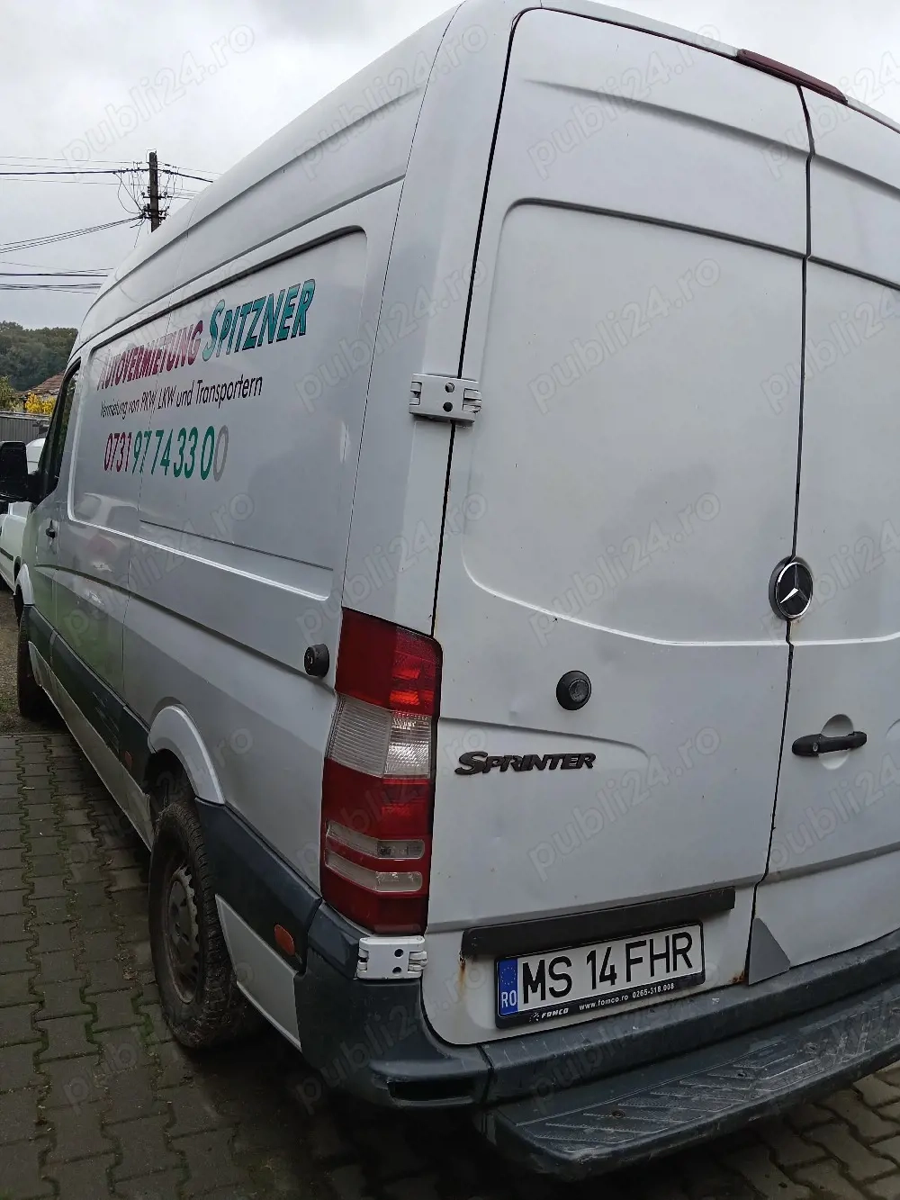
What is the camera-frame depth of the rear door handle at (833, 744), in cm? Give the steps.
Opposite edges: (791, 750), (866, 737)
Real span across the view: about 17.7 cm
Span in pixels = sqrt((866 - 791)^2 + (750 - 737)^2) = 76 px
Focal length: about 940 px
Distance from the camera = focal length * real span / span in pixels = 940 * 17.7 / 76 = 218.9 cm
